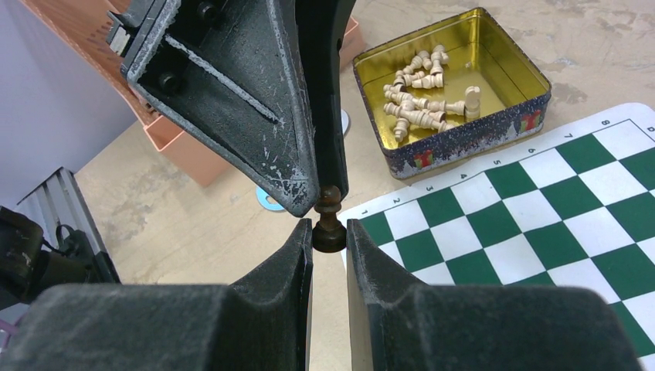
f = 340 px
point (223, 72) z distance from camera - 0.125 meters
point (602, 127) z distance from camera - 0.332 meters
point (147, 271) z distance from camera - 0.434 meters
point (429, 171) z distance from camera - 0.372 meters
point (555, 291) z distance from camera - 0.034 meters
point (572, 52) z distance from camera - 0.391 meters
